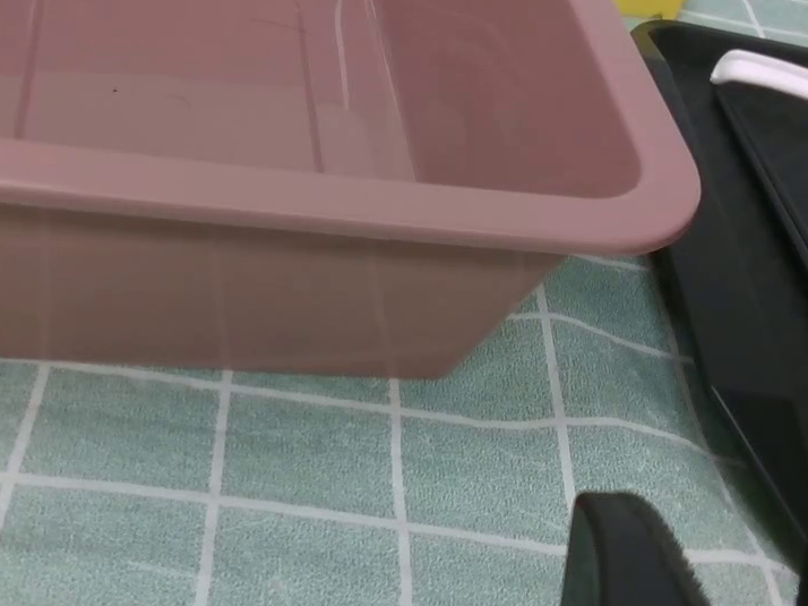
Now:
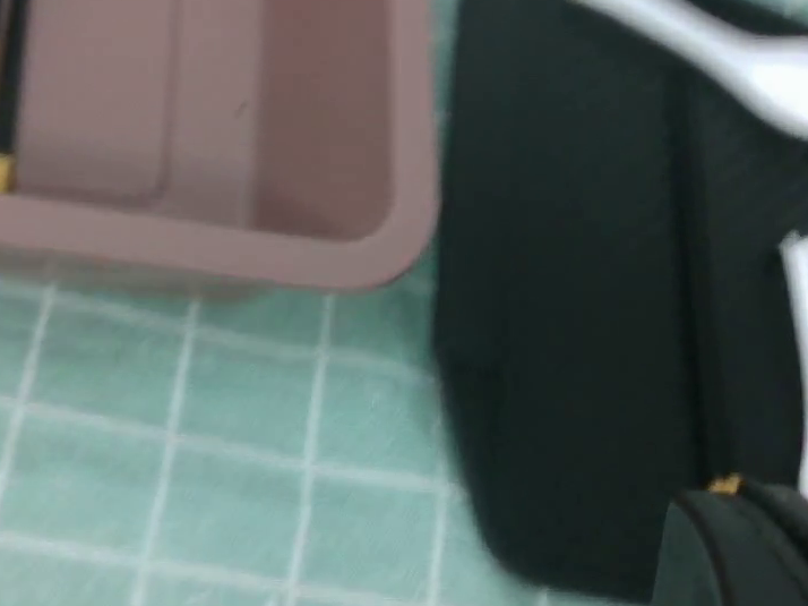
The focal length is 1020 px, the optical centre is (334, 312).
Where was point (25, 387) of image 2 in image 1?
[216, 481]
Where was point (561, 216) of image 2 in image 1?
[786, 269]
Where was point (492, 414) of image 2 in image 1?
[798, 463]
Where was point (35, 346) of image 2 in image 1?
[220, 436]
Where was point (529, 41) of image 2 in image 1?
[687, 117]
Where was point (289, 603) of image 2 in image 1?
out of view
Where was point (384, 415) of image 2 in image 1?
[656, 488]
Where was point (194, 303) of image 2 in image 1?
[392, 382]
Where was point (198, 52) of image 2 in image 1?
[347, 149]
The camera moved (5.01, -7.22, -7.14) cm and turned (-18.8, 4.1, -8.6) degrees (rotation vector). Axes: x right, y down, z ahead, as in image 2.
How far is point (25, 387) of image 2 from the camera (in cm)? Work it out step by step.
In image 1: (216, 481)
Lens distortion: small
With the camera's turn undone = (216, 481) rotated by (18.8, -4.1, 8.6) degrees = (142, 119)
Shift in y = 119 - 387 = -268 px
Pixels from centre = 119 - 312 = -193 px
Depth = (focal length * move down - pixels from centre * move ahead) / shift = (1020 * (-7.22) - (-193) * (-7.14)) / (-268) = (-7364.4 - 1378.02) / (-268) = -8742.42 / (-268) = 32.6 cm
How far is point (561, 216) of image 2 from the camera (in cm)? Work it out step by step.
In image 1: (786, 269)
Lens distortion: small
With the camera's turn undone = (786, 269) rotated by (18.8, -4.1, 8.6) degrees = (751, -8)
Shift in y = -8 - 216 = -224 px
Pixels from centre = -8 - 312 = -320 px
Depth = (focal length * move down - pixels from centre * move ahead) / shift = (1020 * (-7.22) - (-320) * (-7.14)) / (-224) = (-7364.4 - 2284.8) / (-224) = -9649.2 / (-224) = 43.1 cm
